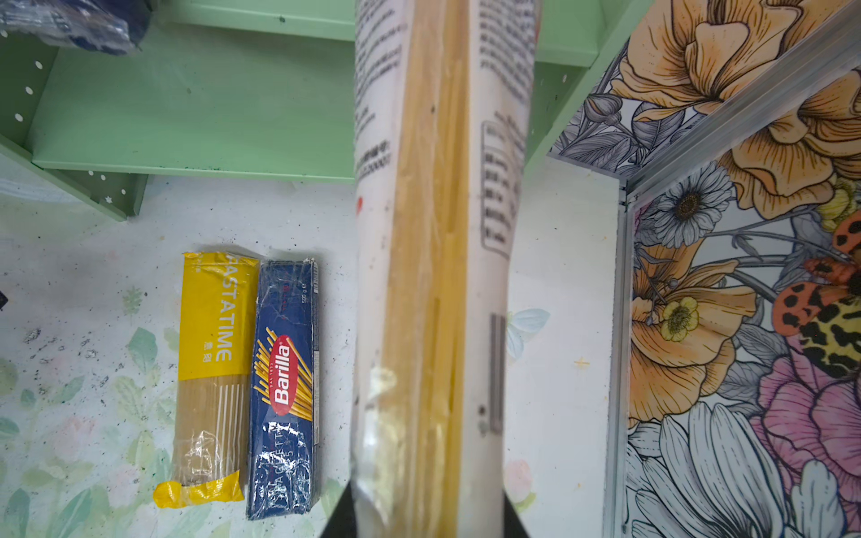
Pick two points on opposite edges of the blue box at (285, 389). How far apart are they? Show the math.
Actual span ≈ 7.2 cm
Edge pixels: (252, 388), (316, 390)
Span in pixels = √((316 - 252)² + (390 - 388)²) = 64 px
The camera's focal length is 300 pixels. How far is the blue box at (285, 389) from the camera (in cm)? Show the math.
Distance from the camera = focal length · actual span / span in pixels = 300 · 7.2 / 64 = 33.8 cm
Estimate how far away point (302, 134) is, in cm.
33.2
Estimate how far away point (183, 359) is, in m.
0.35
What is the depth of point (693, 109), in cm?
42.8
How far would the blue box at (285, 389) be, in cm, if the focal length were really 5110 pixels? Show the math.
Distance from the camera = focal length · actual span / span in pixels = 5110 · 7.2 / 64 = 574.9 cm
